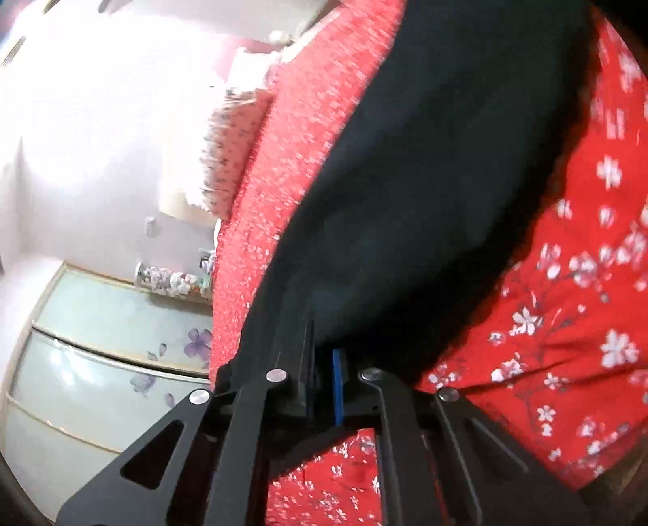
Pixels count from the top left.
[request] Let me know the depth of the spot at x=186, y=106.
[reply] Close to 133.1 centimeters.
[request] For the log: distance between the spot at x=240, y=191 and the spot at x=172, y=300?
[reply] It comes to 175.8 centimeters.
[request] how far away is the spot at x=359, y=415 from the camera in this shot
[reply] I'd say 6.3 centimeters.
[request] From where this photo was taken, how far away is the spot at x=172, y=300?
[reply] Depth: 217.7 centimeters.
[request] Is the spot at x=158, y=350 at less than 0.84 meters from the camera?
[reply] No.
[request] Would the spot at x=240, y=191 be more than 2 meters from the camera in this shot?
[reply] No.
